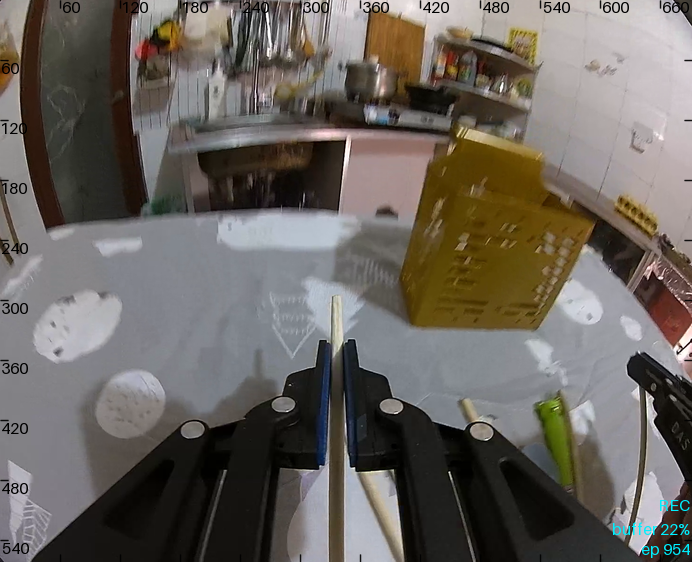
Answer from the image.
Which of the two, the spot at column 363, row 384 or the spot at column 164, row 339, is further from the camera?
The spot at column 164, row 339
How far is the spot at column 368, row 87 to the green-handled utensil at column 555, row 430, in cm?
~130.5cm
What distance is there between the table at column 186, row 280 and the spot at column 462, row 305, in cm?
~25.8cm
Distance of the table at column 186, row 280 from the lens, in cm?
~25.6cm
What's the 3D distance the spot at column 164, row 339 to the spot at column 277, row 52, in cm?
~134.4cm
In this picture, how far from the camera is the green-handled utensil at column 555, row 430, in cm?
~16.1cm
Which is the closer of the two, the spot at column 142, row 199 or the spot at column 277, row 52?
The spot at column 277, row 52
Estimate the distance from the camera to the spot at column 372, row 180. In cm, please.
~119.8cm
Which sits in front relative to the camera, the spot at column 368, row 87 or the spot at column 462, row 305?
The spot at column 462, row 305
